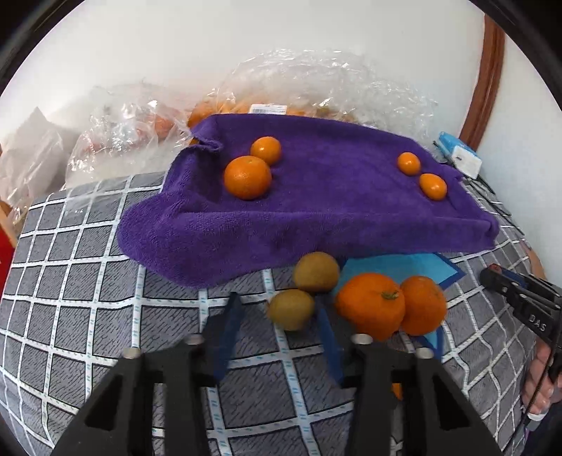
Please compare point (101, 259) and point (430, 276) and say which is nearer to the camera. point (101, 259)
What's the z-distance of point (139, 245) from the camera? around 98 mm
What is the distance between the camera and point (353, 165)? around 242 mm
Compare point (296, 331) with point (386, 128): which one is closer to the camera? point (296, 331)
